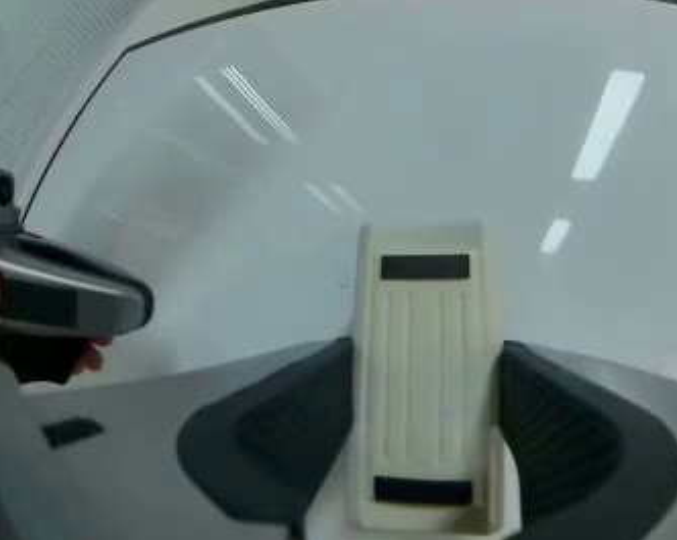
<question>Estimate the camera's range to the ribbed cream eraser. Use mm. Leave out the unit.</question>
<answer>101</answer>
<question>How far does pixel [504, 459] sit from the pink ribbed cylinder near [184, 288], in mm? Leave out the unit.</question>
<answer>No pink ribbed cylinder in this image</answer>
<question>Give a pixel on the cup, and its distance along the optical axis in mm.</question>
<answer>Not in frame</answer>
